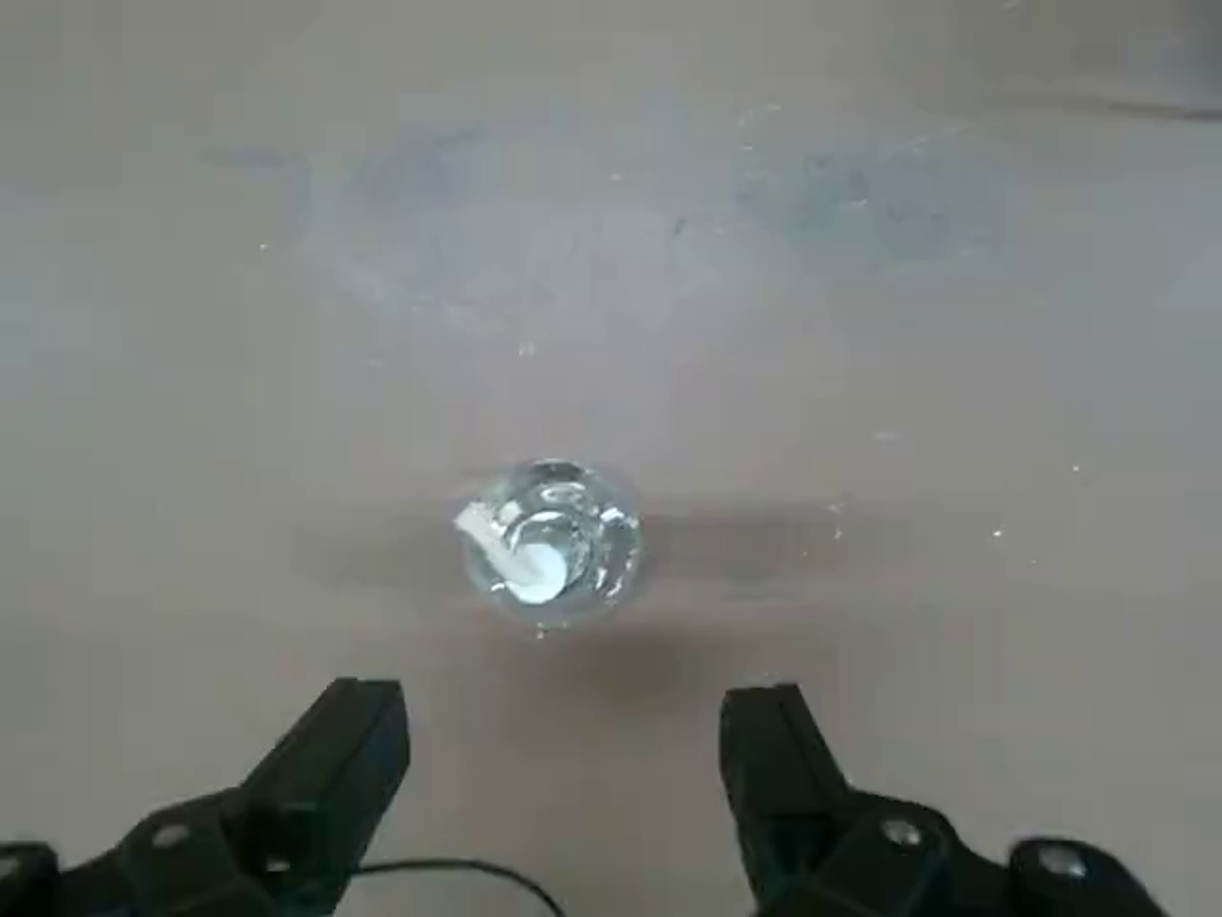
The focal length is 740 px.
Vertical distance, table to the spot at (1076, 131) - 0 cm.
